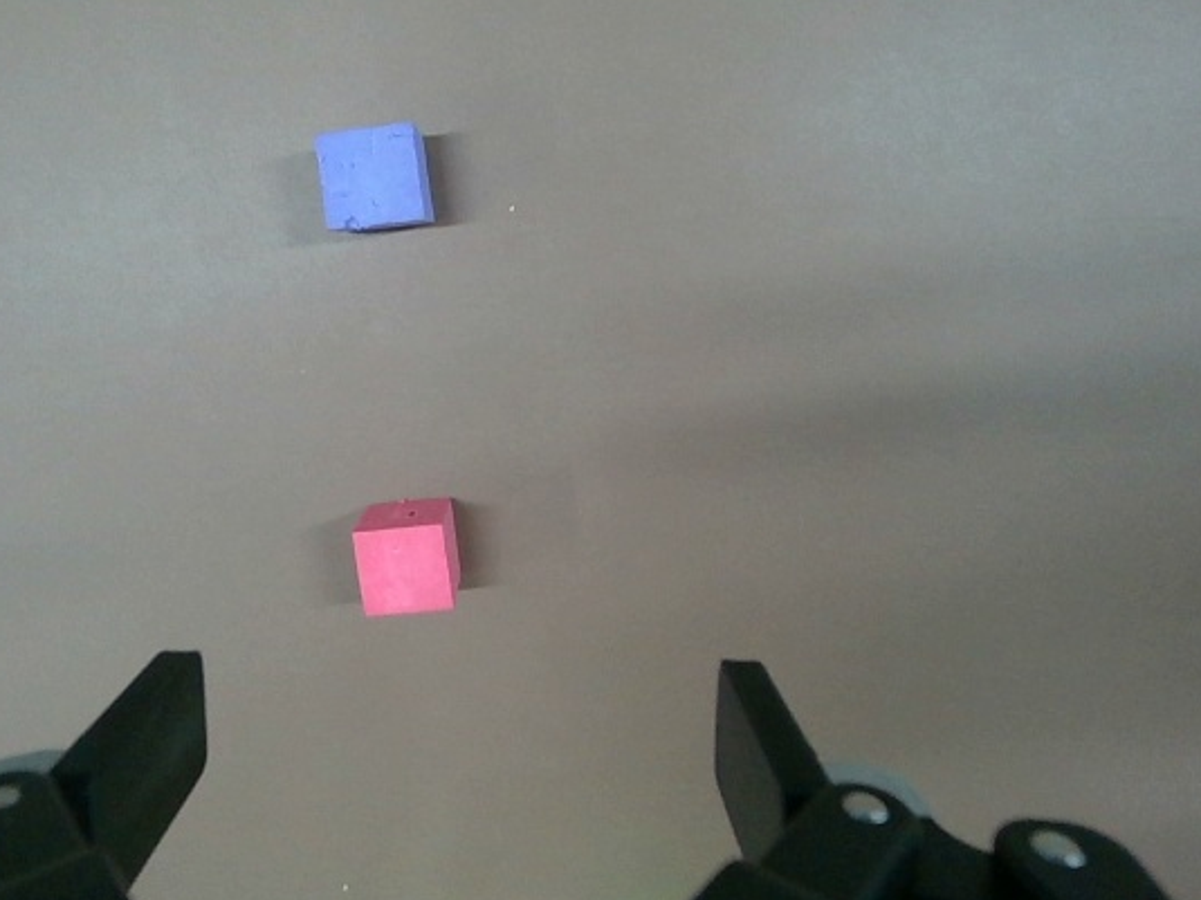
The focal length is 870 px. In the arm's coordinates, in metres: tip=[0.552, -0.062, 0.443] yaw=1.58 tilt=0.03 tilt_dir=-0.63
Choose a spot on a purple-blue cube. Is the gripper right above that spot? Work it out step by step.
Purple-blue cube: pixel (376, 182)
Spot straight below the gripper: (513, 399)
Error right in the image ≈ -0.080 m
Error up in the image ≈ 0.143 m
Image right, in the arm's axes = (cos(yaw), sin(yaw)) = (cos(1.58), sin(1.58)) = (-0.009, 1.000)
Image up, in the arm's axes = (-sin(yaw), cos(yaw)) = (-1.000, -0.009)
Move = error right × image right + error up × image up = -0.080 × (-0.009, 1.000) + 0.143 × (-1.000, -0.009) = (-0.142, -0.081) m
Target = tip + move = (0.552, -0.062) + (-0.142, -0.081) = (0.410, -0.143) m
Distance to move = √((-0.142)² + (-0.081)²) = 0.163 m
Lined up (within 0.02 m)? 0.163 ≥ 0.02, so no
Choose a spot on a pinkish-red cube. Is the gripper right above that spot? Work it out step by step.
Pinkish-red cube: pixel (402, 557)
Spot straight below the gripper: (513, 399)
Error right in the image ≈ -0.072 m
Error up in the image ≈ -0.095 m
Image right, in the arm's axes = (cos(yaw), sin(yaw)) = (cos(1.58), sin(1.58)) = (-0.009, 1.000)
Image up, in the arm's axes = (-sin(yaw), cos(yaw)) = (-1.000, -0.009)
Move = error right × image right + error up × image up = -0.072 × (-0.009, 1.000) + (-0.095) × (-1.000, -0.009) = (0.096, -0.071) m
Target = tip + move = (0.552, -0.062) + (0.096, -0.071) = (0.648, -0.133) m
Distance to move = √(0.096² + (-0.071)²) = 0.119 m
Lined up (within 0.02 m)? 0.119 ≥ 0.02, so no
